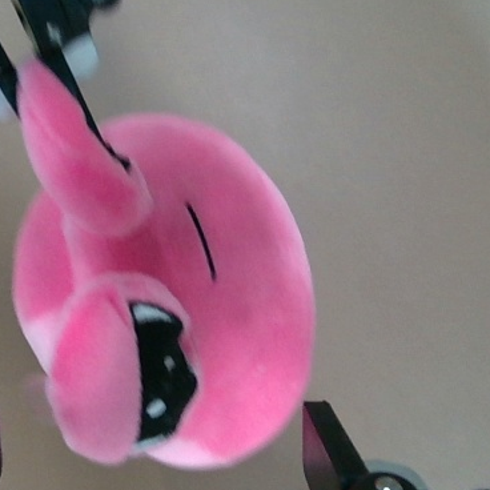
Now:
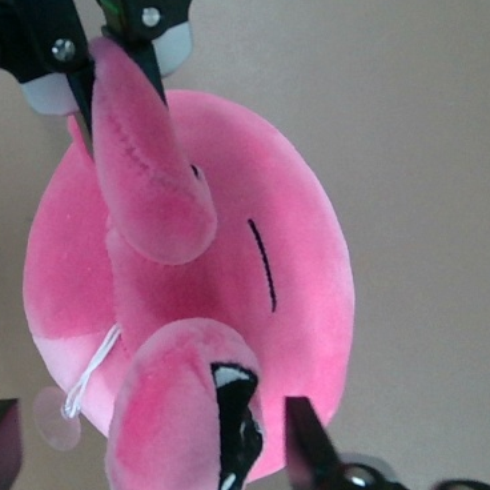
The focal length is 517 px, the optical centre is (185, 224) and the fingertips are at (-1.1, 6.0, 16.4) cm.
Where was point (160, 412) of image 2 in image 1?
[81, 334]
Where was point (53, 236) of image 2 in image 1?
[30, 237]
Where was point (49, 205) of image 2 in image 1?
[29, 216]
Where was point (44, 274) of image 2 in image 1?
[25, 270]
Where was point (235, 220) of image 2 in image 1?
[172, 203]
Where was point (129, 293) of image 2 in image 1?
[80, 266]
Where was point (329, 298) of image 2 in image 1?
[275, 274]
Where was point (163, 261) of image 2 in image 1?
[100, 232]
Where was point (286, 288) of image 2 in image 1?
[227, 262]
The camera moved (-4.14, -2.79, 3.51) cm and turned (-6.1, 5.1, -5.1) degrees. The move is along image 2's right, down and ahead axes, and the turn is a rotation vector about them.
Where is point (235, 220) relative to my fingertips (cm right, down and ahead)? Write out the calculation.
In image 1: (172, 203)
Lens distortion: small
Corrected for the turn = (172, 203) rotated by (6.1, -5.1, 5.1) degrees = (130, 144)
Disparity in x = 130 - 235 = -105 px
Pixels from centre = 130 - 185 = -55 px
Depth = (focal length × move right - pixels from centre × move ahead) / disparity = (517 × (-4.14) - (-55) × 3.51) / (-105) = (-2140.38 - (-193.05)) / (-105) = -1947.33 / (-105) = 18.5 cm
Right of the camera = (x - centre x) × depth / focal length = (235 - 185) × 18.5 / 517 = 1.8 cm
Down from the camera = (y - centre y) × depth / focal length = (220 - 224) × 18.5 / 517 = -0.1 cm
Offset = (right, down, depth) - fingertips = (1.8, -0.1, 18.5) - (-1.1, 6.0, 16.4) = (2.9, -6.1, 2.1) cm
Is that point where the fingertips would close? no
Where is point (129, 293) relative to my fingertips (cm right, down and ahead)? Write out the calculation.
In image 1: (80, 266)
Lens distortion: small
Corrected for the turn = (80, 266) rotated by (6.1, -5.1, 5.1) degrees = (30, 199)
Disparity in x = 30 - 129 = -99 px
Pixels from centre = 30 - 185 = -155 px
Depth = (focal length × move right - pixels from centre × move ahead) / disparity = (517 × (-4.14) - (-155) × 3.51) / (-99) = (-2140.38 - (-544.05)) / (-99) = -1596.33 / (-99) = 16.1 cm
Right of the camera = (x - centre x) × depth / focal length = (129 - 185) × 16.1 / 517 = -1.7 cm
Down from the camera = (y - centre y) × depth / focal length = (293 - 224) × 16.1 / 517 = 2.1 cm
Offset = (right, down, depth) - fingertips = (-1.7, 2.1, 16.1) - (-1.1, 6.0, 16.4) = (-0.6, -3.9, -0.3) cm
Is that point where the fingertips would close? no
